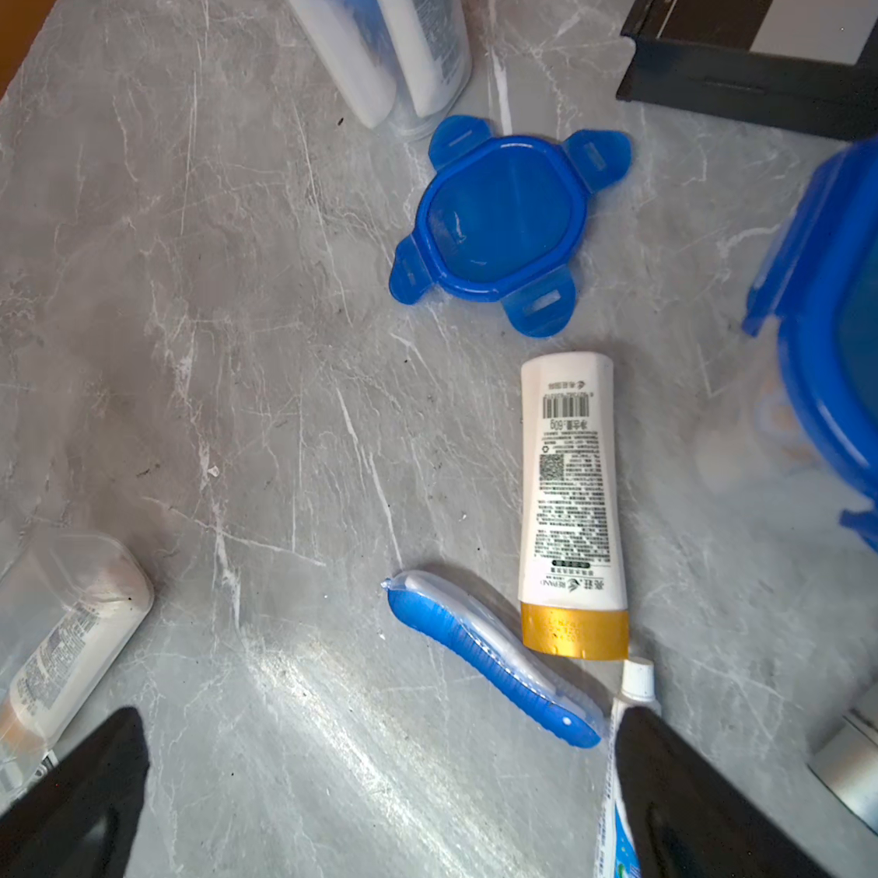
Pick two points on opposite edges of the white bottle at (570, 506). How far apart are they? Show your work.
Physical size ≈ 3.7 cm
Opposite edges: (522, 510), (615, 504)
Size in the image = sqrt((615 - 522)^2 + (510 - 504)^2) = 93 px
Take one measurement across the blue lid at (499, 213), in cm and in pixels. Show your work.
Physical size ≈ 8.6 cm
Opposite edges: (426, 190), (580, 239)
Size in the image = sqrt((580 - 426)^2 + (239 - 190)^2) = 162 px
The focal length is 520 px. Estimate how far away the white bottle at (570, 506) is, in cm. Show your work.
Depth = focal length * physical size / size in the image = 520 * 3.7 / 93 = 20.7 cm
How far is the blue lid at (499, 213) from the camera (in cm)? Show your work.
Depth = focal length * physical size / size in the image = 520 * 8.6 / 162 = 27.6 cm
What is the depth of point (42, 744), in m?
0.313
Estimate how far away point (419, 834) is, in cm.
24.3
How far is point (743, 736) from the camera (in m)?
0.205
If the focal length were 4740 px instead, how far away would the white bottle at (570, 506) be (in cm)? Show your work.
Depth = focal length * physical size / size in the image = 4740 * 3.7 / 93 = 188.6 cm
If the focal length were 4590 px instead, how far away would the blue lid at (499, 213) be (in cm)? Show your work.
Depth = focal length * physical size / size in the image = 4590 * 8.6 / 162 = 243.7 cm
